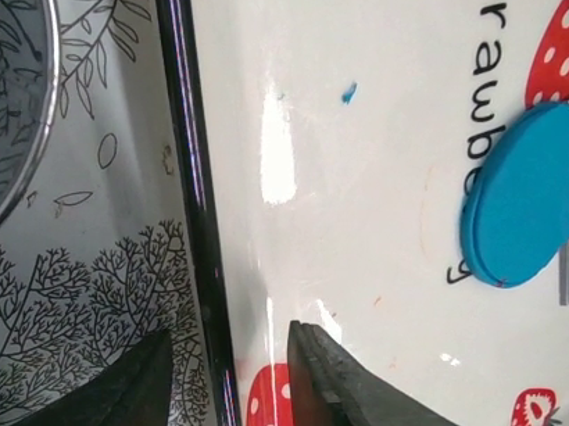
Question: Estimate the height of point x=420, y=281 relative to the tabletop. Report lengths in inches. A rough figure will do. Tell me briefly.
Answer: Its height is 0 inches.

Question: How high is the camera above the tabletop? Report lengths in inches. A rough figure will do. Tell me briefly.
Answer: The camera is at 5 inches.

